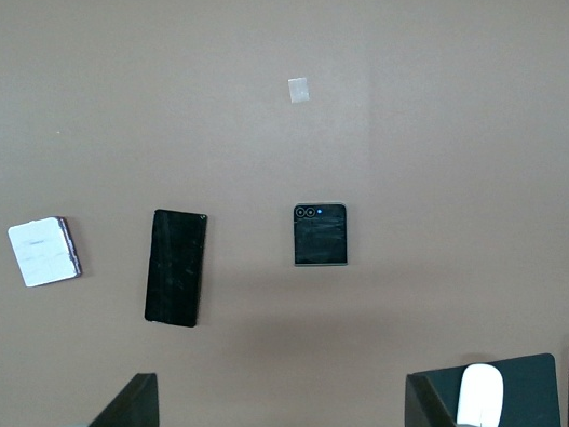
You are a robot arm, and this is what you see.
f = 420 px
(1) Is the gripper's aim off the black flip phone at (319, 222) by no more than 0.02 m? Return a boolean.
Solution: False
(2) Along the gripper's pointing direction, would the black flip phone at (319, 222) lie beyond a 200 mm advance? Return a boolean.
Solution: True
